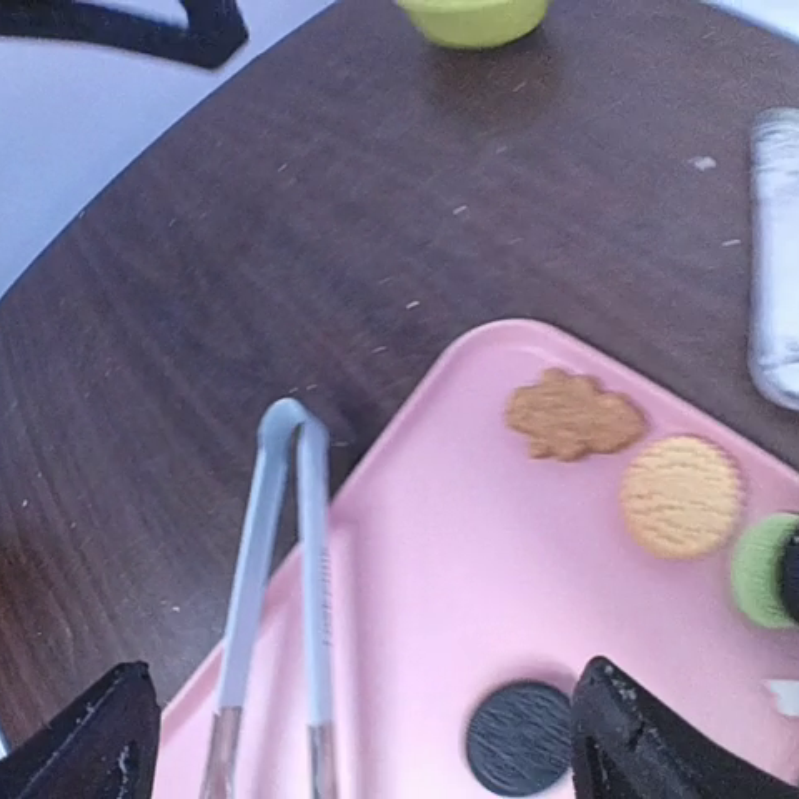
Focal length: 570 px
Query: How far away from the viewer does the tray at (x=486, y=566) sit?
A: 11.5cm
B: 21.3cm
C: 6.2cm
Result: B: 21.3cm
Query: My fingers vs the tray at (x=486, y=566): how far apart, left to right?
A: right by 5.1cm
B: left by 5.1cm
Result: A: right by 5.1cm
